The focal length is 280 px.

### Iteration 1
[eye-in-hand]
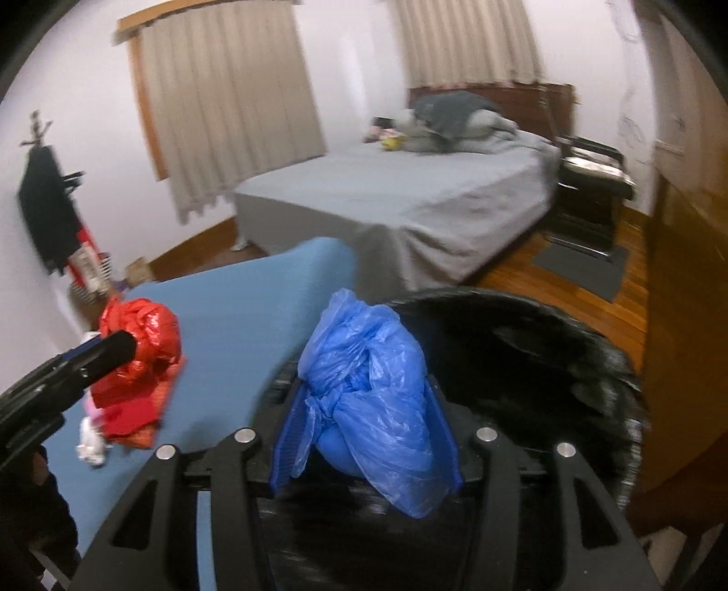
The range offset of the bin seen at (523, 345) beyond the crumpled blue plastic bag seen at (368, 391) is 18.2 cm.
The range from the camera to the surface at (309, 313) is 37.9 cm.
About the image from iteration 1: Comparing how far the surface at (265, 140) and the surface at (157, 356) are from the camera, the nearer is the surface at (157, 356).

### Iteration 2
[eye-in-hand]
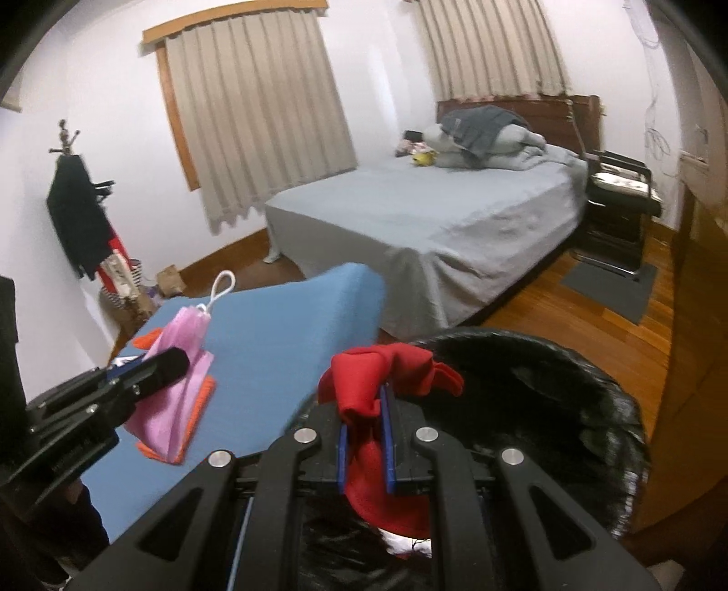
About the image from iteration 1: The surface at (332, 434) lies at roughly 10.1 cm from the camera.
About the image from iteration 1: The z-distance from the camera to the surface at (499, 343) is 30.2 cm.
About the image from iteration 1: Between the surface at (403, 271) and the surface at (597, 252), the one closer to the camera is the surface at (403, 271).
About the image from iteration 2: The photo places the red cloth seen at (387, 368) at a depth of 11.2 cm.
